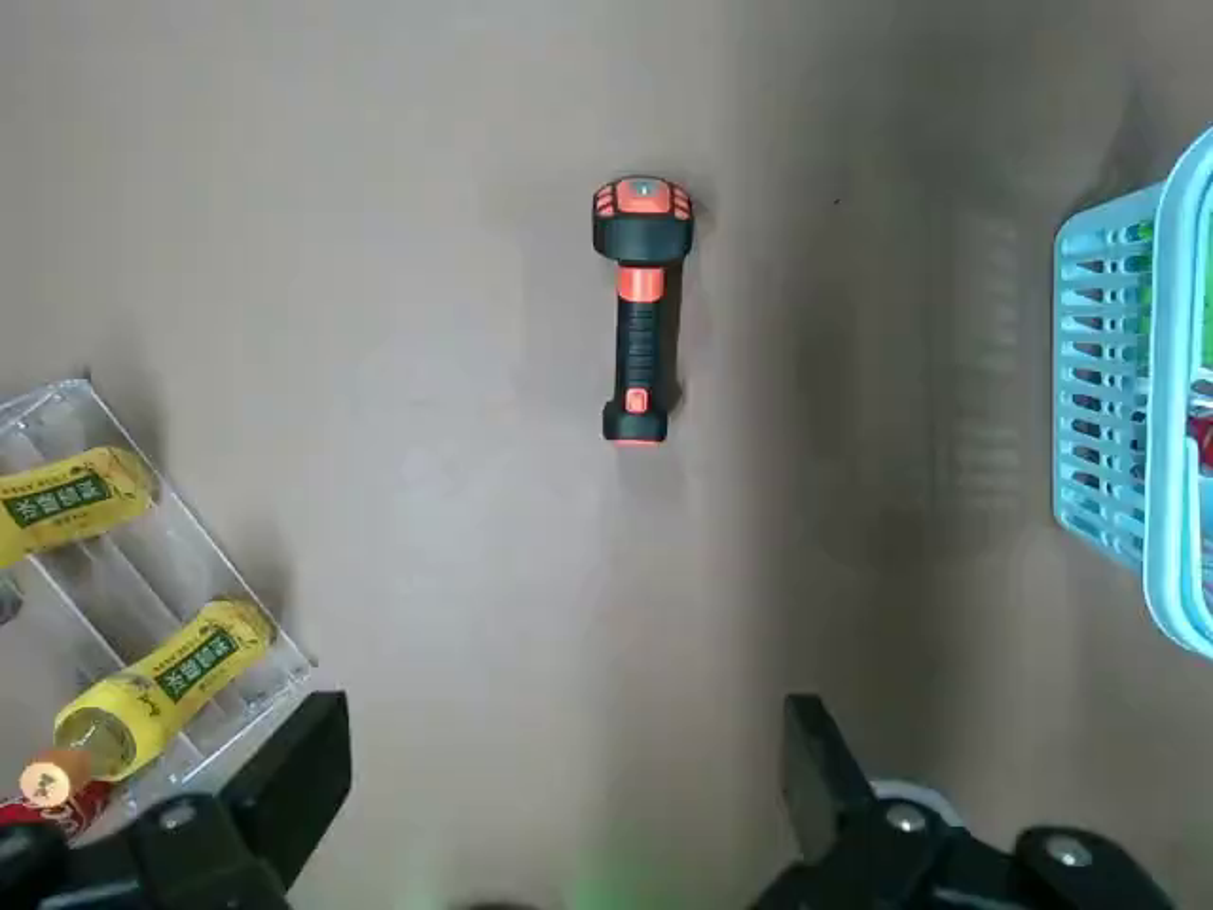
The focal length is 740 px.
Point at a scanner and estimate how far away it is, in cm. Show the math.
Location: (633, 315)
Endpoints: (643, 177), (643, 444)
Size in pixels = 444 − 177 = 267 px
Physical size ≈ 18.5 cm
Distance from the camera = focal length × physical size / size in pixels = 740 × 18.5 / 267 = 51.3 cm
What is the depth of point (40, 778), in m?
0.43
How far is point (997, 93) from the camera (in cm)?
54.4
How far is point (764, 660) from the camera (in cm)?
63.6
